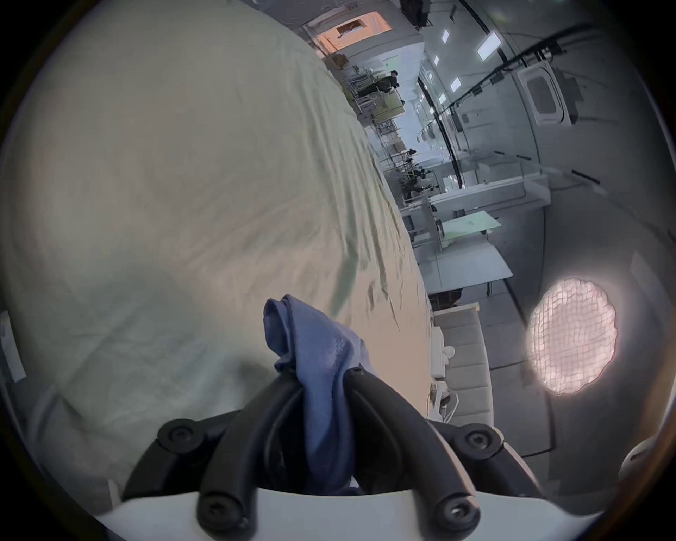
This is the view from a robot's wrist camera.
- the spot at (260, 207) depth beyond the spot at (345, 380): 8.6 cm
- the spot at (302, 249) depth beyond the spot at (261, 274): 5.3 cm
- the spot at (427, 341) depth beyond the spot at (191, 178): 79.6 cm
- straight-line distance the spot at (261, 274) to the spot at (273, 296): 2.2 cm
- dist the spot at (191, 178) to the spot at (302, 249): 13.0 cm
